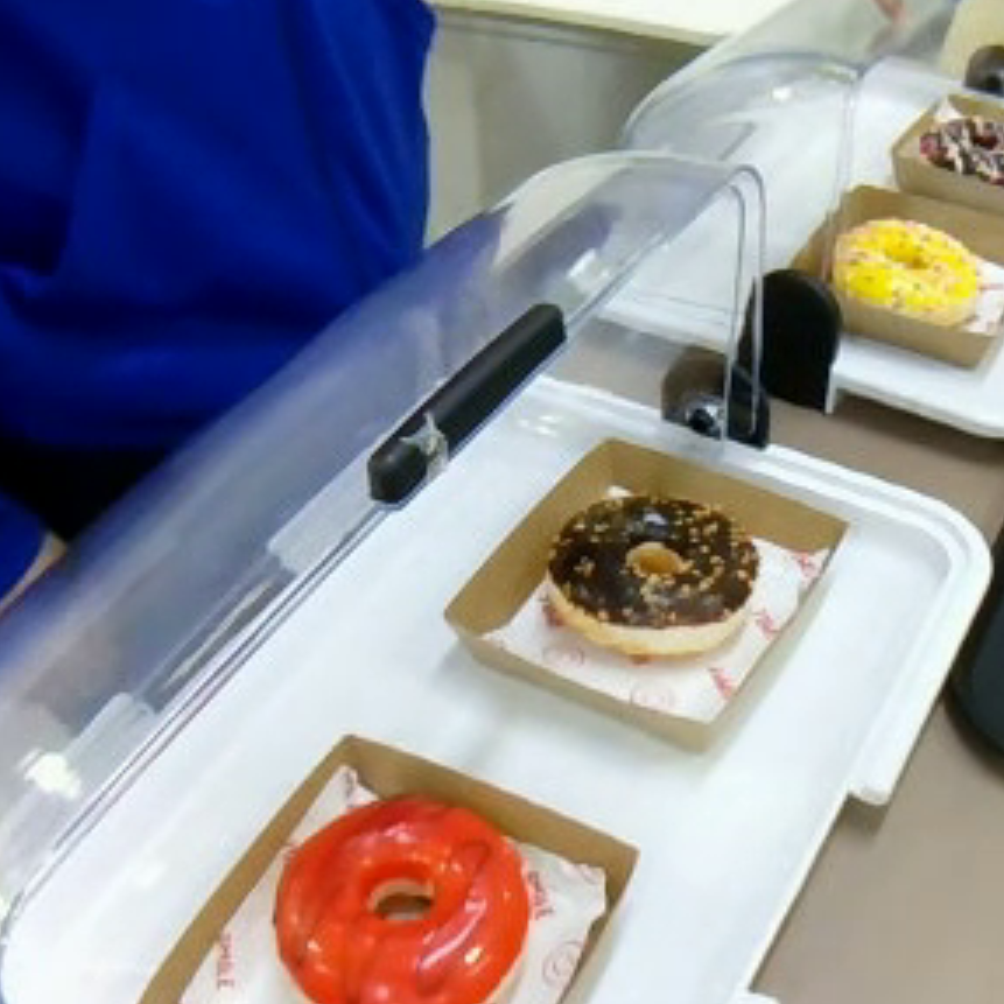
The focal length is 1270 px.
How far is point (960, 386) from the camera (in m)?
0.70
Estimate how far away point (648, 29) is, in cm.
111.0
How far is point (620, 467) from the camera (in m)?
0.62
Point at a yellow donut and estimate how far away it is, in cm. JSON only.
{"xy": [911, 267], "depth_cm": 74.6}
